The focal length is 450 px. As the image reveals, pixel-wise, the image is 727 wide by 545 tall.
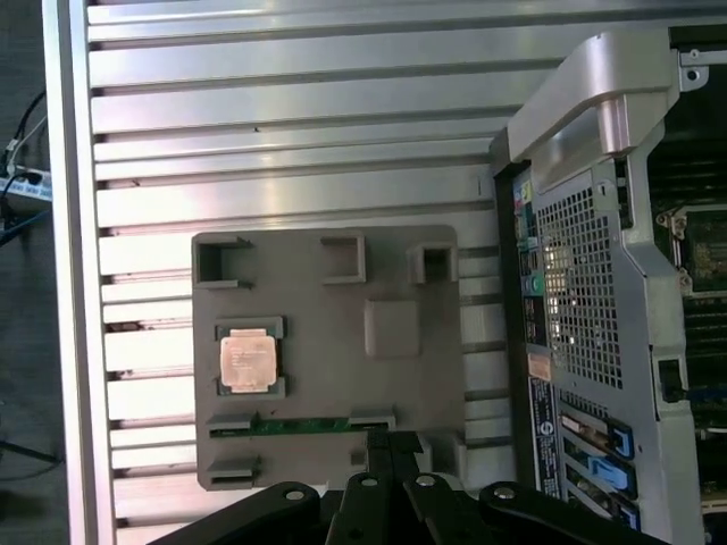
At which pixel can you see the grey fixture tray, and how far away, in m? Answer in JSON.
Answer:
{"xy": [329, 290], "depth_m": 0.367}

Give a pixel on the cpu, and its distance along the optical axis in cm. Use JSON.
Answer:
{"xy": [250, 360], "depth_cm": 34.9}

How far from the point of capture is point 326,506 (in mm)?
114

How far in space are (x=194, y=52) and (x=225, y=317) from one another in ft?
0.743

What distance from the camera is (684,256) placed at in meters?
0.360

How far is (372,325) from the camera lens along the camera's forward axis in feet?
0.759

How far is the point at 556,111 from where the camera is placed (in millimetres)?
250

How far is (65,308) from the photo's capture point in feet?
1.203

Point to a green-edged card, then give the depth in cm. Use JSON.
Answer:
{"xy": [300, 425], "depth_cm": 35.1}

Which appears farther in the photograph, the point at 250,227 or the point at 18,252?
the point at 18,252

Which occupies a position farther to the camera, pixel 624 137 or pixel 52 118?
pixel 52 118

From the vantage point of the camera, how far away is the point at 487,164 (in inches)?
15.00

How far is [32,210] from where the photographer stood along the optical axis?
1173 millimetres

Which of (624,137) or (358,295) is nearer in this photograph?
(624,137)

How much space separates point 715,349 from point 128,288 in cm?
48.1

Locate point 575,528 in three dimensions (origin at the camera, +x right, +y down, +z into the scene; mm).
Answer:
(48, 56, 100)

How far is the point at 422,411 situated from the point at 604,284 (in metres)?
0.182

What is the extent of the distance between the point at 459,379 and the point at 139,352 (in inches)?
10.41

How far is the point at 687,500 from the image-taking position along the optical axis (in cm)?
20.4

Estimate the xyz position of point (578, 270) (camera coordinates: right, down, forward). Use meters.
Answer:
(0.131, -0.005, 0.270)
